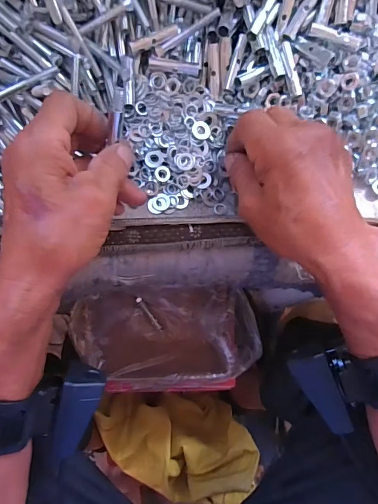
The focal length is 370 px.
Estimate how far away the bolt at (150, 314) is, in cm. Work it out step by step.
Edges: (136, 297), (161, 331)
True size ≈ 5.9 cm
Size in pixels = √((161 - 136)² + (331 - 297)²) = 42 px
Depth = focal length × true size / size in pixels = 370 × 5.9 / 42 = 52.0 cm
